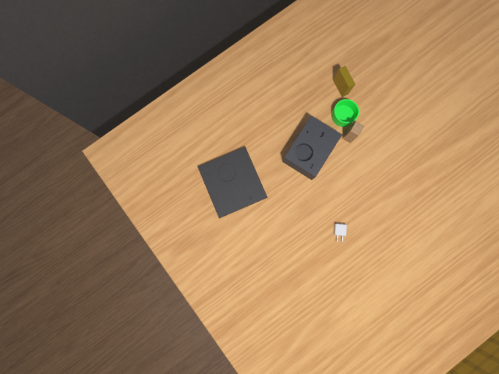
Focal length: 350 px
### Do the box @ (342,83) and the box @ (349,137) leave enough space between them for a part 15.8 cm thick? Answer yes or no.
no

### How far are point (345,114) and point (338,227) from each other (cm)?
28.9 cm

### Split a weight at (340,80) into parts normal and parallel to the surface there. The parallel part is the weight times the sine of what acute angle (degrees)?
89 degrees

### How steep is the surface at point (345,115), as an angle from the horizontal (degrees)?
0 degrees

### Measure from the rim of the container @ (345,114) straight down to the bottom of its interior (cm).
3.3 cm

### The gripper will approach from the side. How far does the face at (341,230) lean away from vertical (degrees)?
89 degrees

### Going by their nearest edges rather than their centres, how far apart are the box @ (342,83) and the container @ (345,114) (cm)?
1.8 cm

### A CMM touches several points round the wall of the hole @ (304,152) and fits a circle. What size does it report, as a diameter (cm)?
4.4 cm

